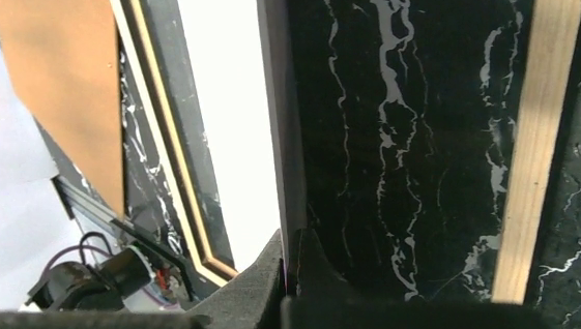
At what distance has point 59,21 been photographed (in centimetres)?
50.2

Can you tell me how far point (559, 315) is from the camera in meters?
0.225

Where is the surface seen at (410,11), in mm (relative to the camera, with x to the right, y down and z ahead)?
(57, -72, 212)

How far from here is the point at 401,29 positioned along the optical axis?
0.220 metres

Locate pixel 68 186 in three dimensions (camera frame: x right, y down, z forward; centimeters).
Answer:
(-39.8, 4.1, 82.8)

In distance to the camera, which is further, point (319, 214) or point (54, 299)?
point (54, 299)

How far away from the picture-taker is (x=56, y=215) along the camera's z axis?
874 mm

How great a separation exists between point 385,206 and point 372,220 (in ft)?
0.065

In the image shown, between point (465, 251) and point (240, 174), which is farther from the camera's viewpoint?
point (240, 174)

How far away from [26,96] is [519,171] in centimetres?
75.3

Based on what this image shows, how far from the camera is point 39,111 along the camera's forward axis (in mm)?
710

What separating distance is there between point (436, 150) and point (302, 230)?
0.127 meters

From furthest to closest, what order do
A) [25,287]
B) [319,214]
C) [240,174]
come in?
1. [25,287]
2. [240,174]
3. [319,214]

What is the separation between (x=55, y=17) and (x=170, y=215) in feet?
0.822

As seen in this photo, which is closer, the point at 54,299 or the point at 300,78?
the point at 300,78

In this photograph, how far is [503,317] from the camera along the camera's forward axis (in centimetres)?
3.2

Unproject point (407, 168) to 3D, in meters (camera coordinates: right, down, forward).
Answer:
(0.067, 0.002, 0.255)

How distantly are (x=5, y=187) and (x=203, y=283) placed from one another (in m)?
0.457

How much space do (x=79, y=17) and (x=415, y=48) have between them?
0.372 m

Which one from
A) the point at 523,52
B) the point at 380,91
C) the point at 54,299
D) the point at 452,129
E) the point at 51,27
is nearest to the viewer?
the point at 523,52

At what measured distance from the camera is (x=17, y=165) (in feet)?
2.634

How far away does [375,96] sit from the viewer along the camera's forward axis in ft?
0.816

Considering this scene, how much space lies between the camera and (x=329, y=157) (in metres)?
0.297
